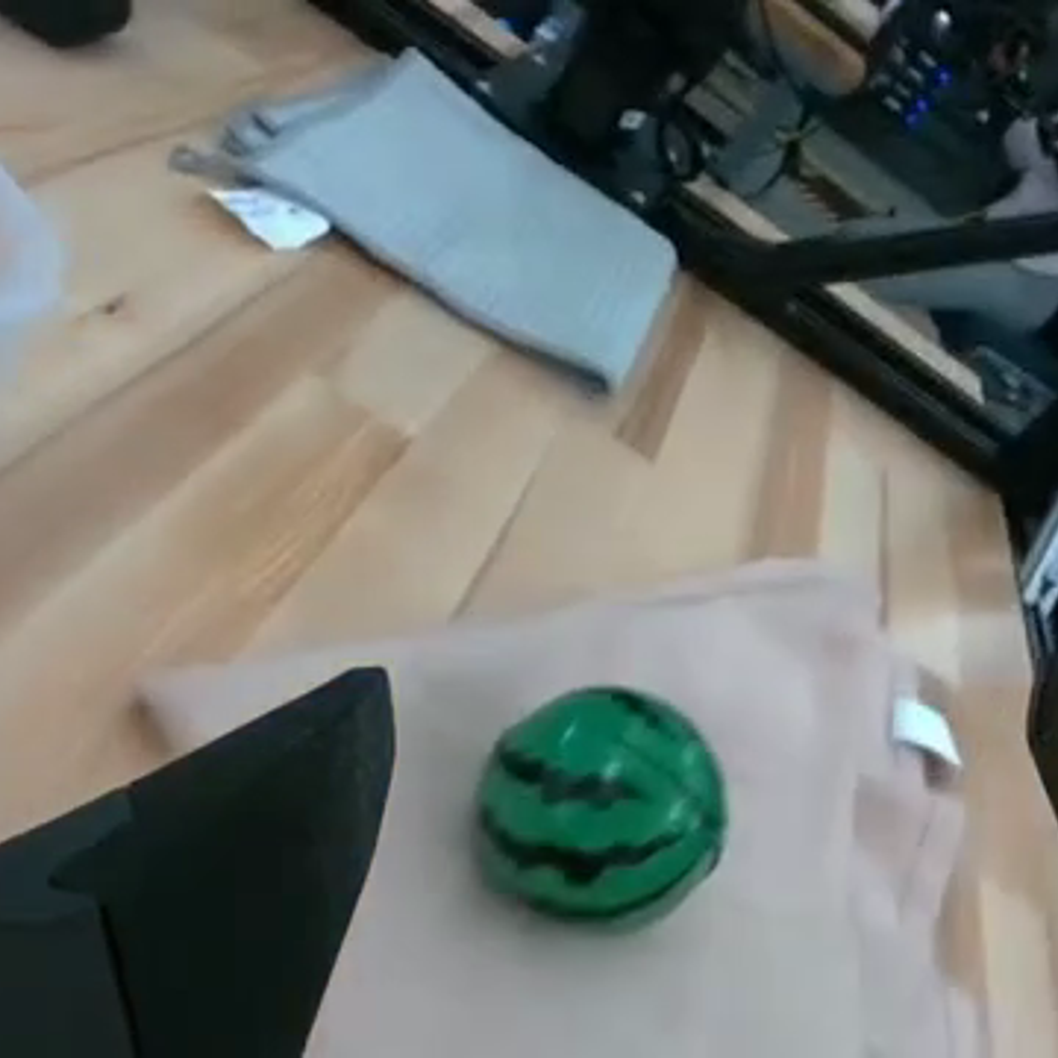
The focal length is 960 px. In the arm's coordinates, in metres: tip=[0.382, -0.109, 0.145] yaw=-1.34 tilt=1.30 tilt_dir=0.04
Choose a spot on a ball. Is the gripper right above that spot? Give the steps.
Ball: pixel (601, 812)
Going straight down, the gripper lands: below the picture
Offset right in the picture ~ 0.042 m
Offset up in the picture ~ 0.054 m
Picture right, in the arm's axes = (cos(yaw), sin(yaw)) = (cos(-1.34), sin(-1.34)) = (0.229, -0.973)
Picture up, in the arm's axes = (-sin(yaw), cos(yaw)) = (0.973, 0.229)
Move = offset right * picture right + offset up * picture up = 0.042 * (0.229, -0.973) + 0.054 * (0.973, 0.229) = (0.062, -0.028) m
Target = tip + move = (0.382, -0.109) + (0.062, -0.028) = (0.444, -0.137) m
Length of the move = sqrt(0.062**2 + (-0.028)**2) = 0.068 m
Lined up (within 0.02 m)? 0.068 >= 0.02, so no
